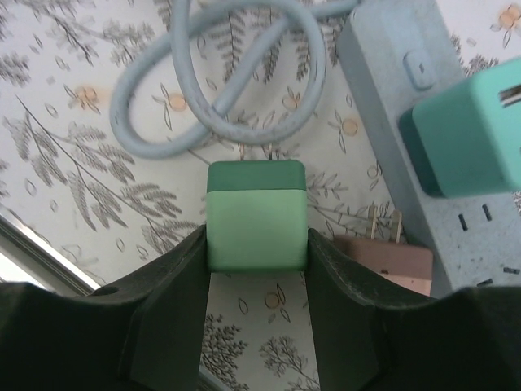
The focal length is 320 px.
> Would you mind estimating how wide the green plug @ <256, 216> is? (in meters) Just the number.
0.040
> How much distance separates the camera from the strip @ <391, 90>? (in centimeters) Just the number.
14.3
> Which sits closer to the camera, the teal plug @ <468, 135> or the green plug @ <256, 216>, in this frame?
teal plug
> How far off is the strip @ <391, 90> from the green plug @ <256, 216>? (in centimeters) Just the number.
8.3
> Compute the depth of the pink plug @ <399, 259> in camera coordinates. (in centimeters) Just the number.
13.9
